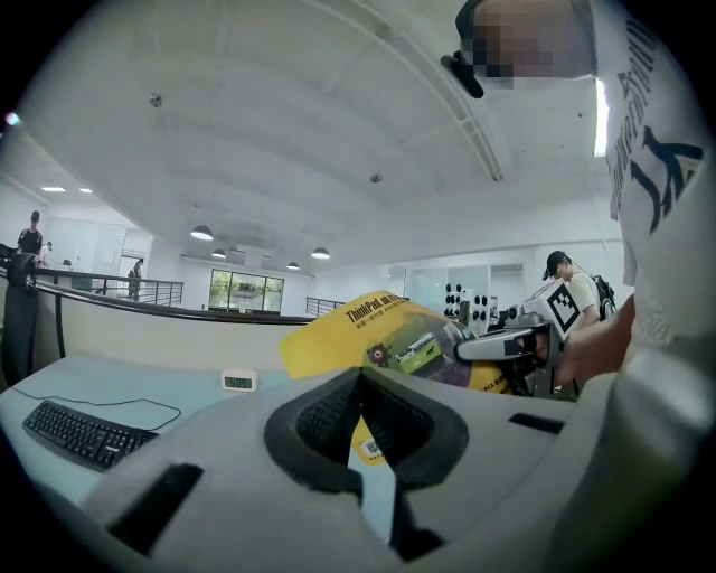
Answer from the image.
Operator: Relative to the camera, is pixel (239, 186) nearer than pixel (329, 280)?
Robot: Yes.
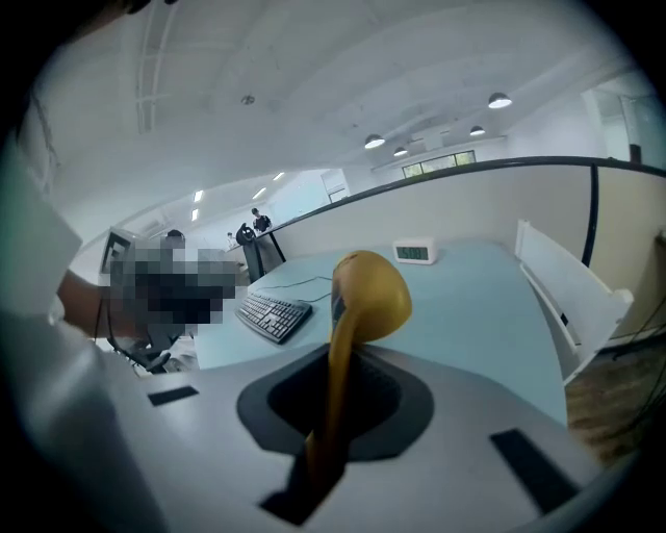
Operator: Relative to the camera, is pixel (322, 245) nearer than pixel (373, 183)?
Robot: Yes.
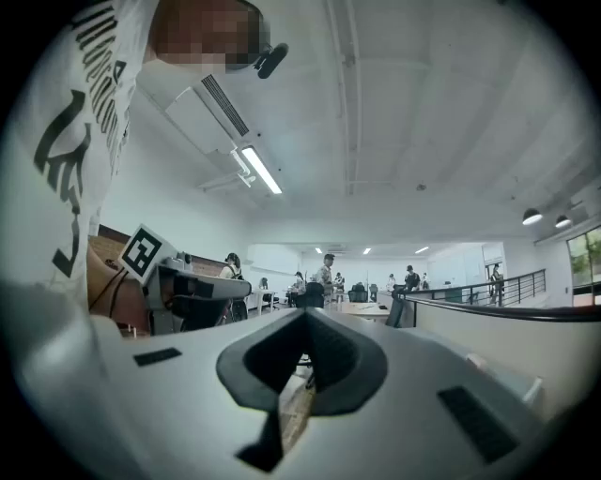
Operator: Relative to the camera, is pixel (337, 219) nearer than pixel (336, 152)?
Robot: No.
